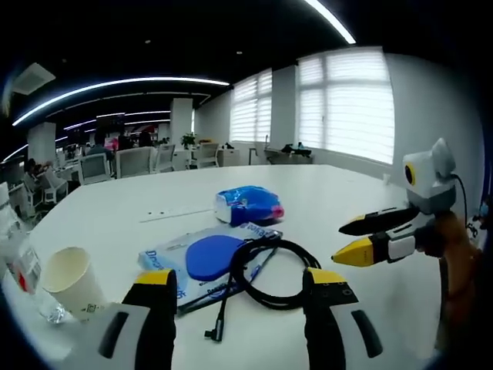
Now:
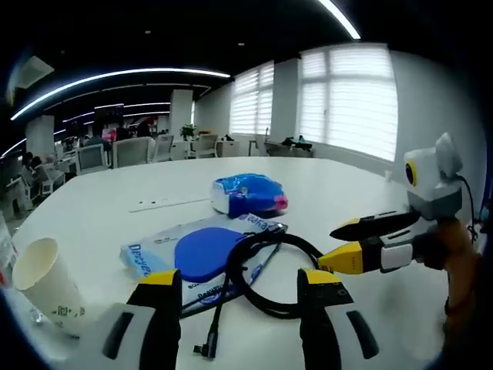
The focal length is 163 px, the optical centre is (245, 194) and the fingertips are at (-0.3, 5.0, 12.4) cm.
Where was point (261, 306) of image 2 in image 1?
[260, 299]
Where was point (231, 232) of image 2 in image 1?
[233, 239]
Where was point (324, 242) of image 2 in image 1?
[325, 244]
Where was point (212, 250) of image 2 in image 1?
[217, 254]
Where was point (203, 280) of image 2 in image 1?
[211, 278]
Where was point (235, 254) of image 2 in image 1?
[237, 257]
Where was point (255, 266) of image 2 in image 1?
[254, 266]
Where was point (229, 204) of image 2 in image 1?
[231, 214]
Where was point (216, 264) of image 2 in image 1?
[221, 265]
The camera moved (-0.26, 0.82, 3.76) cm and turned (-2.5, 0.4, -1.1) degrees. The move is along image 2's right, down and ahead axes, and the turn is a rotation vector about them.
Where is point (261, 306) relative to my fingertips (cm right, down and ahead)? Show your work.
In image 1: (260, 299)
Lens distortion: significant, but it mostly cancels in the depth
Corrected for the turn = (260, 299) rotated by (2.5, -0.4, 1.1) degrees = (257, 289)
Shift in y = 289 - 306 = -17 px
Pixels from centre = 289 - 194 = 95 px
Depth = (focal length × move down - pixels from centre × move ahead) / shift = (163 × 0.82 - 95 × 3.76) / (-17) = (133.66 - 357.2) / (-17) = -223.54 / (-17) = 13.1 cm
Right of the camera ≈ 1.6 cm
Down from the camera ≈ 11.0 cm
From the fingertips = (right, down, depth) - fingertips = (1.6, 11.0, 13.1) - (-0.3, 5.0, 12.4) = (1.9, 6.0, 0.7) cm
Between the fingers? no
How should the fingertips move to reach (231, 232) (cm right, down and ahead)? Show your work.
In image 1: (233, 239)
Lens distortion: small
Corrected for the turn = (233, 239) rotated by (2.5, -0.4, 1.1) degrees = (231, 231)
Shift in y = 231 - 232 = -1 px, too small to triangulate
Depth ≈ 23.8 cm
Right of the camera ≈ -2.1 cm
Down from the camera ≈ 5.7 cm
From the fingertips = (right, down, depth) - fingertips = (-2.1, 5.7, 23.8) - (-0.3, 5.0, 12.4) = (-1.8, 0.7, 11.4) cm
Between the fingers? no
